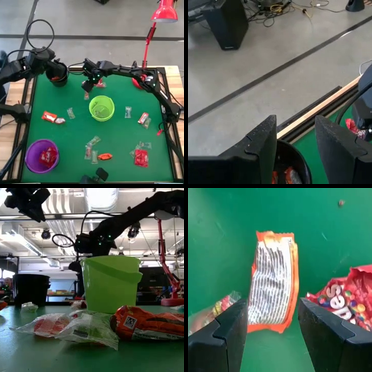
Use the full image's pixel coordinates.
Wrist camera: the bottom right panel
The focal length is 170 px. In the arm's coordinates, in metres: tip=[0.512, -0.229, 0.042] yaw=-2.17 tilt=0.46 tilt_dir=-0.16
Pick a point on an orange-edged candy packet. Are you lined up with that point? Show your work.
Orange-edged candy packet: pixel (274, 285)
Spot straight below the gripper: (279, 305)
Error right in the picture ≈ -0.004 m
Error up in the picture ≈ 0.015 m
Picture right, in the arm's axes = (cos(yaw), sin(yaw)) = (cos(-2.17), sin(-2.17)) = (-0.564, -0.826)
Picture up, in the arm's axes = (-sin(yaw), cos(yaw)) = (0.826, -0.564)
Move = error right · picture right + error up · picture up = -0.004 · (-0.564, -0.826) + 0.015 · (0.826, -0.564) = (0.015, -0.005) m
Goal = tip + move = (0.512, -0.229) + (0.015, -0.005) = (0.527, -0.234) m
Length of the move = √(0.015² + (-0.005)²) = 0.016 m
Lined up (within 0.02 m)? 0.016 < 0.02, so yes
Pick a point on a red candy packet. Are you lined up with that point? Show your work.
Red candy packet: pixel (364, 303)
Spot straight below the gripper: (279, 305)
Error right in the picture ≈ 0.062 m
Error up in the picture ≈ 0.002 m
Picture right, in the arm's axes = (cos(yaw), sin(yaw)) = (cos(-2.17), sin(-2.17)) = (-0.564, -0.826)
Picture up, in the arm's axes = (-sin(yaw), cos(yaw)) = (0.826, -0.564)
Move = error right · picture right + error up · picture up = 0.062 · (-0.564, -0.826) + 0.002 · (0.826, -0.564) = (-0.033, -0.052) m
Goal = tip + move = (0.512, -0.229) + (-0.033, -0.052) = (0.479, -0.281) m
Length of the move = √((-0.033)² + (-0.052)²) = 0.062 m
Lined up (within 0.02 m)? 0.062 ≥ 0.02, so no
